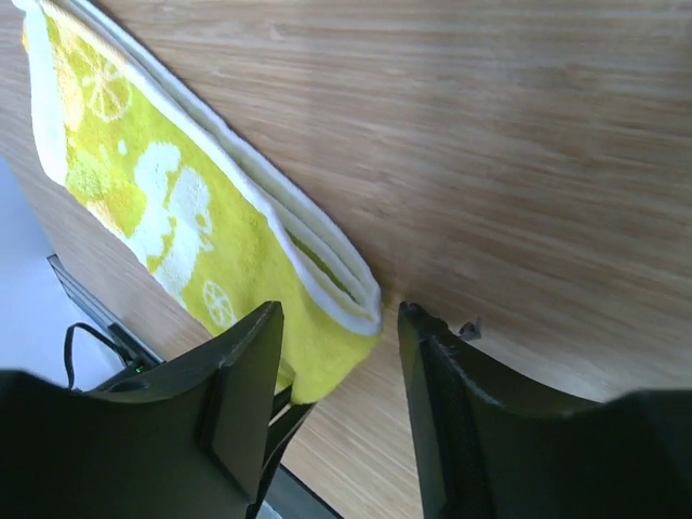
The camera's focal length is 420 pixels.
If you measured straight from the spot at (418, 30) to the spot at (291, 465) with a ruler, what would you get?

Approximately 32.8 centimeters.

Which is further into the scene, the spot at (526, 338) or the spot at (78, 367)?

The spot at (78, 367).

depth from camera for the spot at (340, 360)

Approximately 16.9 centimeters.

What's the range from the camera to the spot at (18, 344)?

Approximately 66.1 centimeters.

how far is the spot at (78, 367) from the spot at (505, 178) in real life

Approximately 84.6 centimeters.

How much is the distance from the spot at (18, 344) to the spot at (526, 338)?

Approximately 79.2 centimeters.

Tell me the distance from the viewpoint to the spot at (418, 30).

Approximately 9.9 centimeters.

